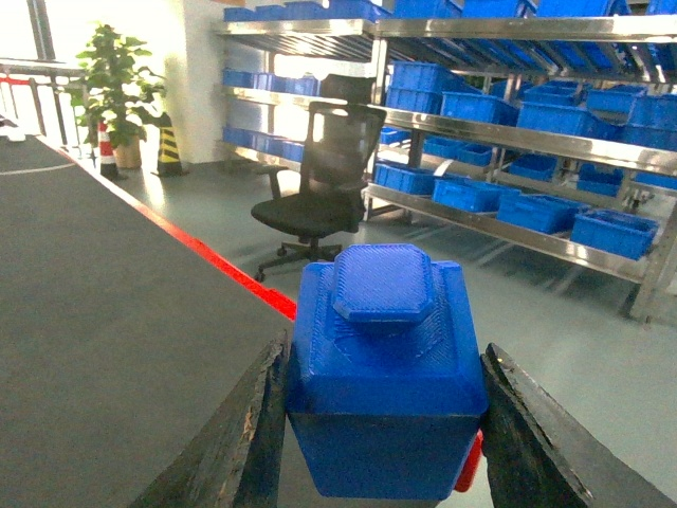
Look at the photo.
How much distance separates the camera from the surface at (29, 248)? In m, please. Answer in JSON. Answer: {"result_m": 0.776}
the point seen at (96, 350) vs the surface at (133, 440), which is further away
Answer in JSON. Answer: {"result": "point seen at (96, 350)"}
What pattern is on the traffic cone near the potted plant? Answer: Red and white stripes
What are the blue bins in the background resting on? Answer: The blue bins are resting on metal shelves.
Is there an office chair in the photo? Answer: Yes, there is a black office chair in the background.
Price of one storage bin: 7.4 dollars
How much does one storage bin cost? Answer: 7.4 dollars
